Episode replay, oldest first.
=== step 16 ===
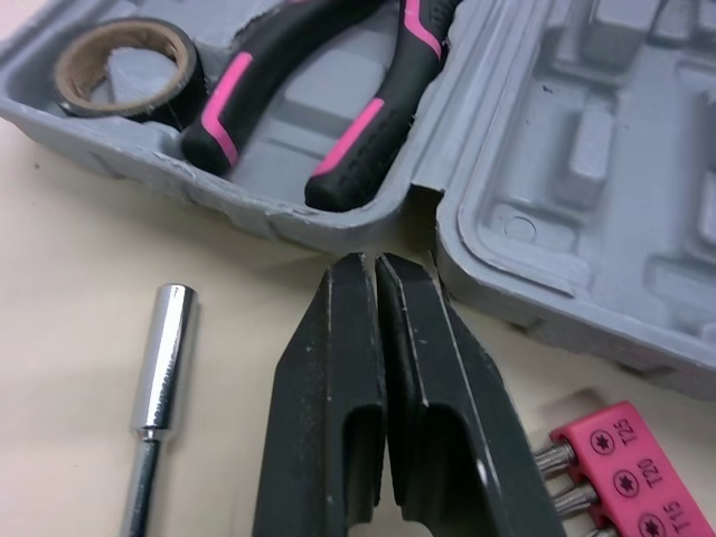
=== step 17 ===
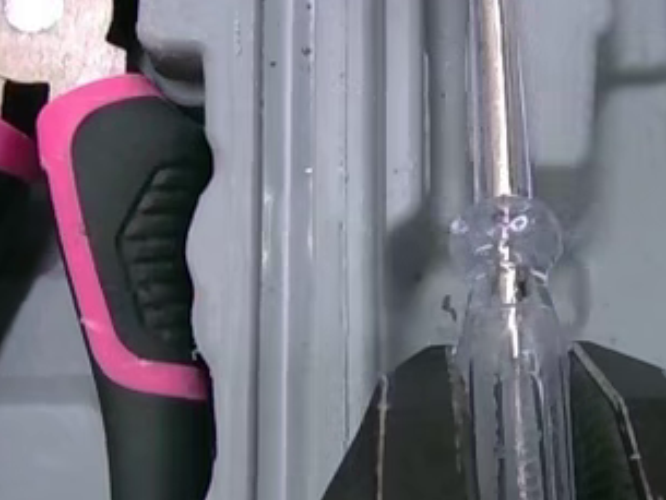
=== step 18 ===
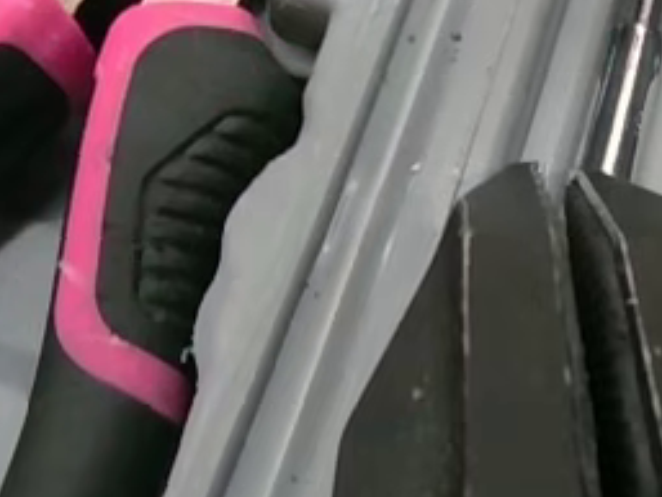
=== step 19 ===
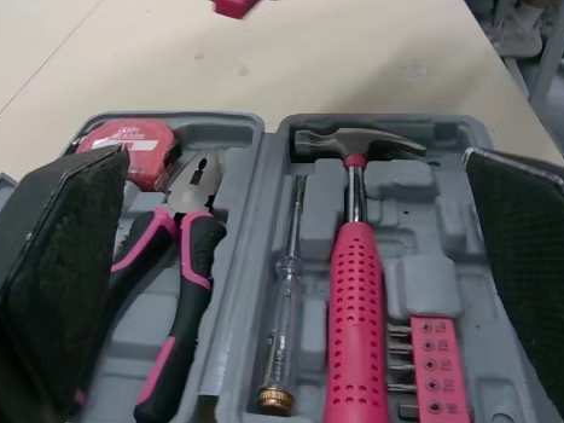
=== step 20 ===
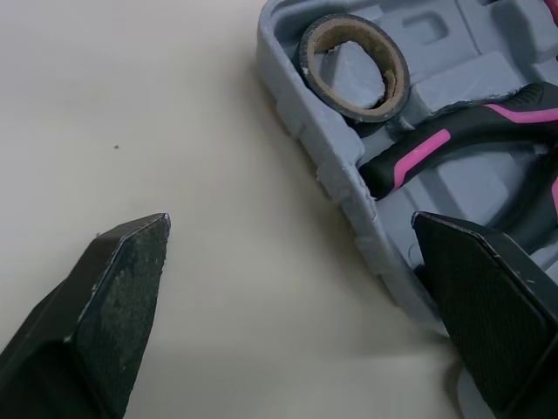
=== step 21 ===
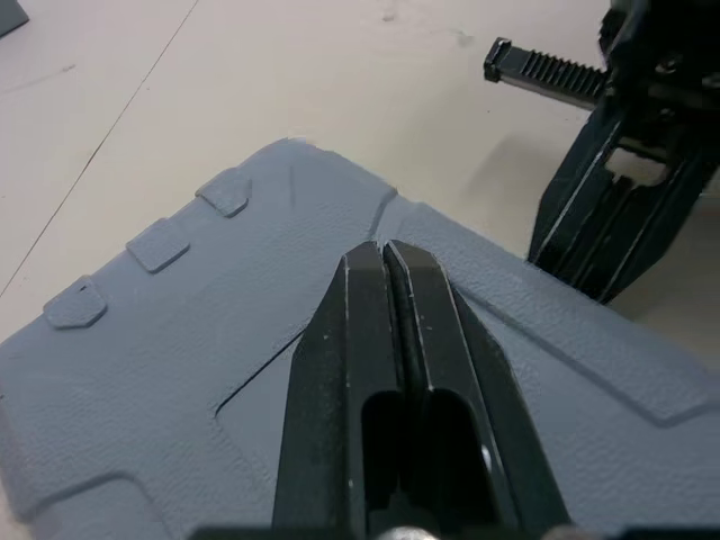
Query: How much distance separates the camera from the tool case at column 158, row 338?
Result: approx. 0.115 metres
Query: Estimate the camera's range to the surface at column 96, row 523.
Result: approx. 0.092 metres
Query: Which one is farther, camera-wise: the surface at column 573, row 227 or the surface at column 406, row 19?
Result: the surface at column 406, row 19
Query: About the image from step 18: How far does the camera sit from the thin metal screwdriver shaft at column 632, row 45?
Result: approx. 0.111 metres
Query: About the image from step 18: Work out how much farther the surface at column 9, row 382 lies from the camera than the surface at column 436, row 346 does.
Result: approx. 0.037 metres
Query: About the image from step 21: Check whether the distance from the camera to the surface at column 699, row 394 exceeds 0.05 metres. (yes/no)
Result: yes
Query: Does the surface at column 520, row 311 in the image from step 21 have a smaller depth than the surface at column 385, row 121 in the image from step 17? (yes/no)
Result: yes
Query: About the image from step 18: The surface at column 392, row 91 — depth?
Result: approx. 0.109 metres
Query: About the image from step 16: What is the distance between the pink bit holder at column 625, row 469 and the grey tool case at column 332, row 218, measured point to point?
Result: approx. 0.076 metres
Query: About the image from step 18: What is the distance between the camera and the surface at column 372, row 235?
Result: approx. 0.102 metres
